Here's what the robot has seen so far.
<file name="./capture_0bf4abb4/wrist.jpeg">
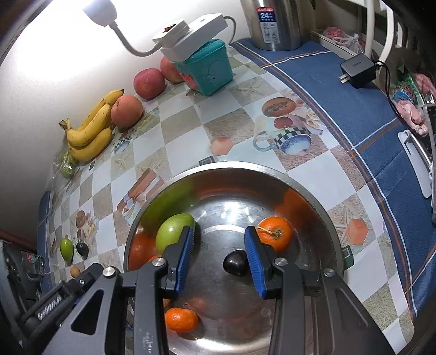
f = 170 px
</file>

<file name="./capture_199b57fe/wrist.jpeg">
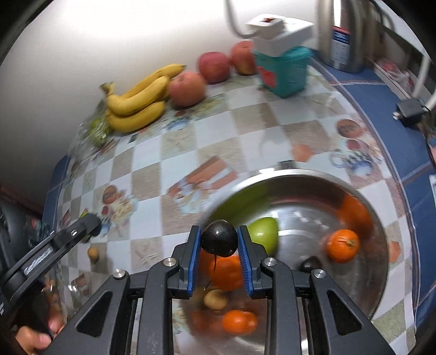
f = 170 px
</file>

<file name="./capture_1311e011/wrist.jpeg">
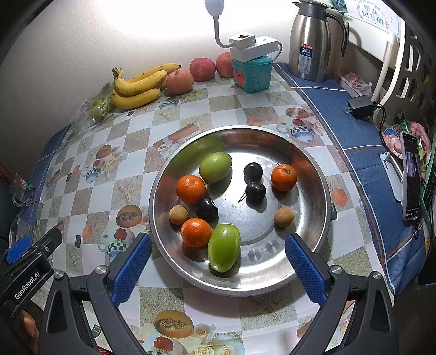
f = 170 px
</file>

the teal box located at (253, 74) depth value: 0.304 m.
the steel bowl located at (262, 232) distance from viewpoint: 0.206 m.
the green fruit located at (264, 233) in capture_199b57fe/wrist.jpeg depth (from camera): 0.153 m.
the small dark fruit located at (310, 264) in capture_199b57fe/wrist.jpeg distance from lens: 0.137 m.
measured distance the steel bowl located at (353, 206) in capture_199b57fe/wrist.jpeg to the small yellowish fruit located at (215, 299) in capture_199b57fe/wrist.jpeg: 0.183 m.
